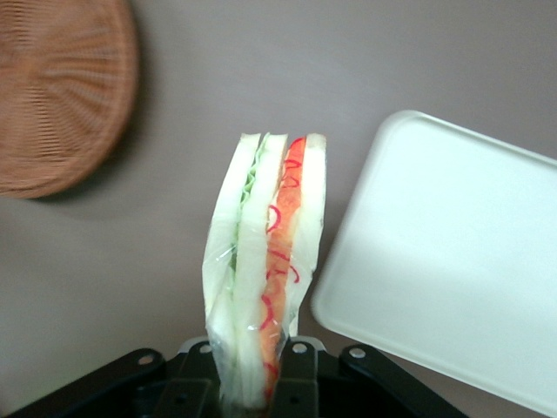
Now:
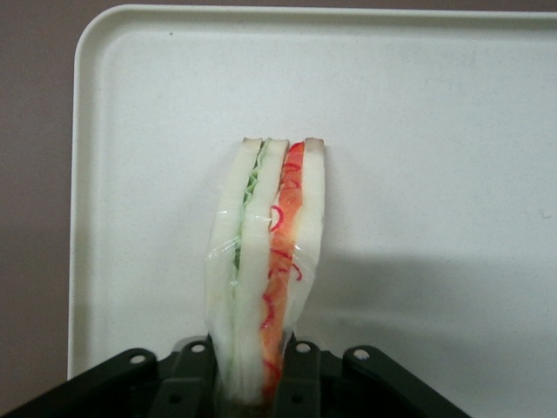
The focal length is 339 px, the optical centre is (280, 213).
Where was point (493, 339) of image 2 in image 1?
[543, 336]
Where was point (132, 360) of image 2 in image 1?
on the gripper
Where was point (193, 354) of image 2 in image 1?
on the gripper
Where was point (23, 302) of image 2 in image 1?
hidden
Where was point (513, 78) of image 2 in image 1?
out of view
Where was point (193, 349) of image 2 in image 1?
on the gripper
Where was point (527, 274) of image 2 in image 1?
out of view
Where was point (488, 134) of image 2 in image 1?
out of view
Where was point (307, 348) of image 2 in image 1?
on the gripper
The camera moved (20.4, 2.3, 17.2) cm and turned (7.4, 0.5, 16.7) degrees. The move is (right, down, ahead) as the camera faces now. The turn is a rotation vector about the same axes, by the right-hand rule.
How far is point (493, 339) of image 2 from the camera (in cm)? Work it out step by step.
Same point in image 1: (543, 336)
Lens distortion: small
With the camera's turn undone = (543, 336) rotated by (-7.4, -0.5, -16.7) degrees = (580, 301)
Parallax in x = 580 - 493 = 87 px
Pixels from centre = 580 - 280 = 300 px
Depth = (focal length * move right - pixels from centre * move ahead) / parallax = (339 * 20.4 - 300 * 17.2) / 87 = (6915.6 - 5160) / 87 = 1755.6 / 87 = 20.2 cm
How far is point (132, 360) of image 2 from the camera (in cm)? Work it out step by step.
Same point in image 1: it moves with the camera, so can't triangulate
Estimated depth ~ 11.0 cm
